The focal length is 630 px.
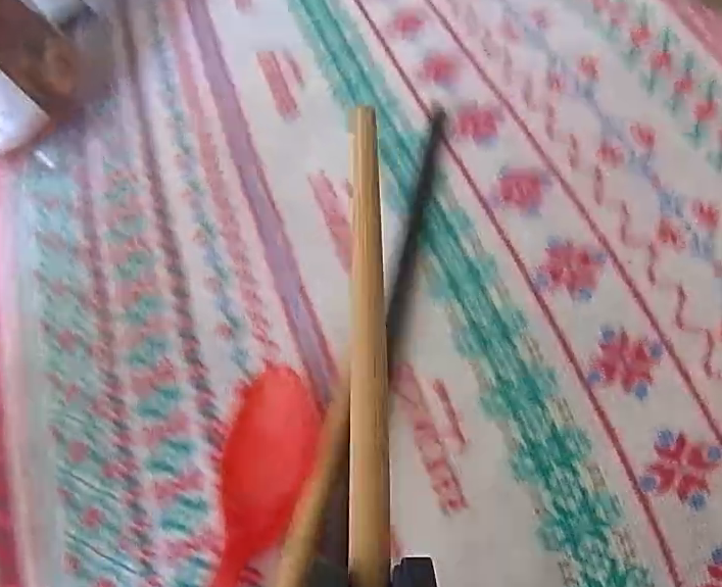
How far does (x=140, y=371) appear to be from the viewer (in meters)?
0.23

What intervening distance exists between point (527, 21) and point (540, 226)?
0.274ft

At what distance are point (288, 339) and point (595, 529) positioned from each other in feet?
0.33

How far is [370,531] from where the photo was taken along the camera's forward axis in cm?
12.3

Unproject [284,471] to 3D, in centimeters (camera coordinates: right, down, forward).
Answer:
(-1.9, 4.4, 18.4)

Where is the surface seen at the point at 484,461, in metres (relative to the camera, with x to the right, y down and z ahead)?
(0.029, 0.039, 0.170)

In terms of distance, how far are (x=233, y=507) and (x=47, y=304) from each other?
0.405ft

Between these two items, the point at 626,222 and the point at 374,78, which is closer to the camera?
the point at 626,222

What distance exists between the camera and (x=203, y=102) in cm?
27.9

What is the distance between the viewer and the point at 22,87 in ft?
0.84

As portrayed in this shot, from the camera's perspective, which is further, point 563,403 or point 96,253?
point 96,253

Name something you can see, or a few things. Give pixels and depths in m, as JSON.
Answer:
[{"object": "single bamboo chopstick", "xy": [365, 345], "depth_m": 0.147}]

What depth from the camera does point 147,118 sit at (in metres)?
0.29

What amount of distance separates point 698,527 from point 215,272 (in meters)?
0.16

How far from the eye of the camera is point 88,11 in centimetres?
33.0

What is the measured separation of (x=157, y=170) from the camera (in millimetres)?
270

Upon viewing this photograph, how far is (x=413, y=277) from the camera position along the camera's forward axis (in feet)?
0.67

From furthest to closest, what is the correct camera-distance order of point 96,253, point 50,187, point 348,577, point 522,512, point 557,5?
point 50,187, point 96,253, point 557,5, point 522,512, point 348,577
